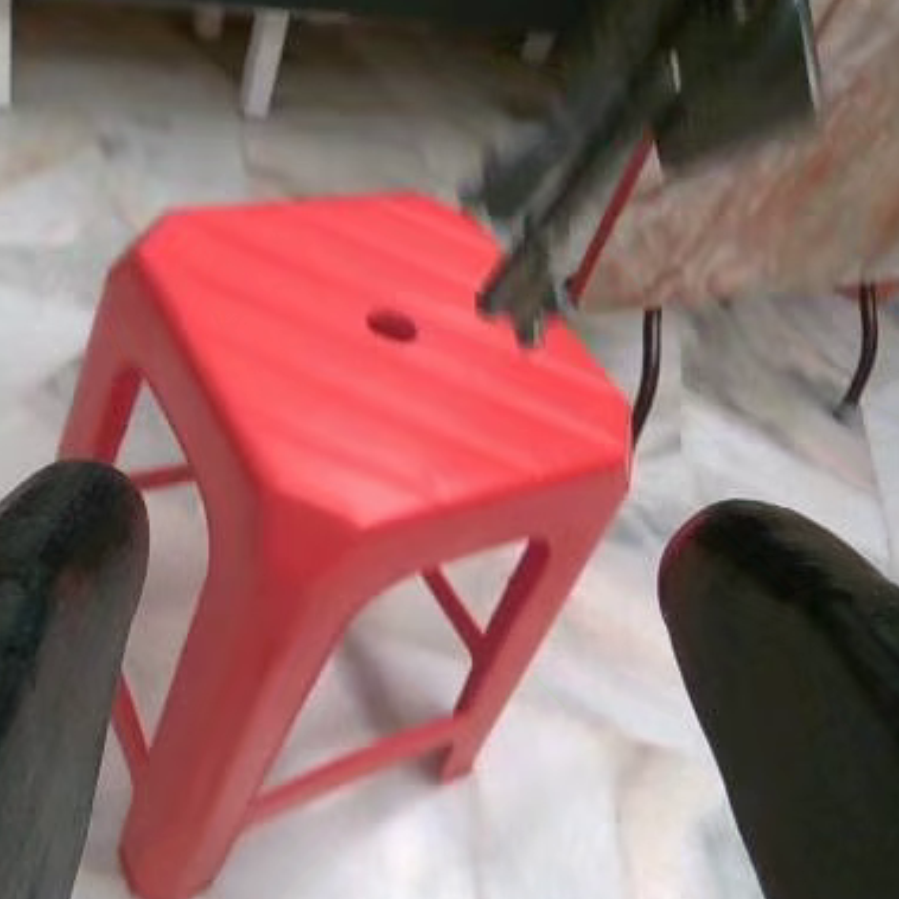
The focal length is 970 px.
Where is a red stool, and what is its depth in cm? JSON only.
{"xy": [373, 435], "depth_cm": 53.3}
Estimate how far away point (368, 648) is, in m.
0.964
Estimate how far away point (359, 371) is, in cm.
56.5
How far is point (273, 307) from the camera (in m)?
0.581
